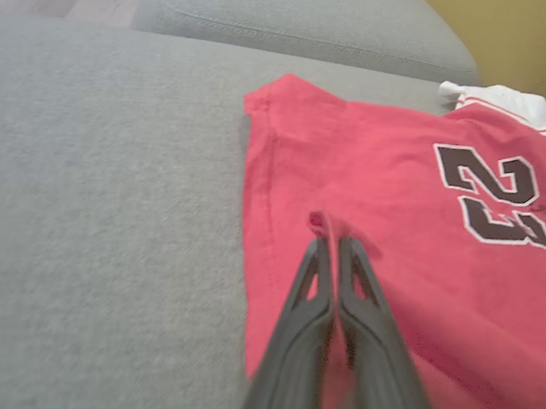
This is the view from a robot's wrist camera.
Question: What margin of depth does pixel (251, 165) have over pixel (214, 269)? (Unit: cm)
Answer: 3cm

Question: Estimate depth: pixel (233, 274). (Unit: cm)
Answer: 20cm

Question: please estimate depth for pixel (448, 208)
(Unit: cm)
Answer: 24cm

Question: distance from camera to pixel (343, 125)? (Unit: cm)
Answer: 29cm

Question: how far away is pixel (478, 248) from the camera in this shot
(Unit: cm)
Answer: 22cm

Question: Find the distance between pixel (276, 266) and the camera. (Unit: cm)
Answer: 20cm

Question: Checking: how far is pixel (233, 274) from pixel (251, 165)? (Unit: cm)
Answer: 7cm

